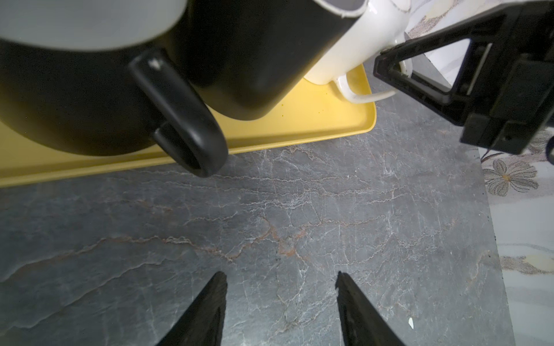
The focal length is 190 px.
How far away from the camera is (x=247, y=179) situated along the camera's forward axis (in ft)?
0.49

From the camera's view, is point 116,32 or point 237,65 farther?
point 237,65

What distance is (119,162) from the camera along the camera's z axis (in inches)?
4.19

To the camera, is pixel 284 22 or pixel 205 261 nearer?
pixel 284 22

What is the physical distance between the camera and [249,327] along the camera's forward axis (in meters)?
0.13

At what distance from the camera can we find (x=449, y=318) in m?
0.28

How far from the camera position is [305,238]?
16.9cm

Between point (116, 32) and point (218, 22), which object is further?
point (218, 22)

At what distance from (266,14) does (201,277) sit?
137 millimetres

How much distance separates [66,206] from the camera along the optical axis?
3.77 inches

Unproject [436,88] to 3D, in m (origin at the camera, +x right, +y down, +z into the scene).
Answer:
(0.127, -0.064, 0.160)

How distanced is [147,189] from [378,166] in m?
0.24

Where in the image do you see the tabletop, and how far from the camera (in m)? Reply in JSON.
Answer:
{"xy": [299, 210], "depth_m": 0.171}

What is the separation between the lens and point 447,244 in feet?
1.05

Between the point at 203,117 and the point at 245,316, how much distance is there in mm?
125

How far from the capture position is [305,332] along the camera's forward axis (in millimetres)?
153

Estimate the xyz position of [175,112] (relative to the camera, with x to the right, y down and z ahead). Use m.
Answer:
(-0.039, -0.019, 0.068)

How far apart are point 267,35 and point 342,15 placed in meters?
0.03
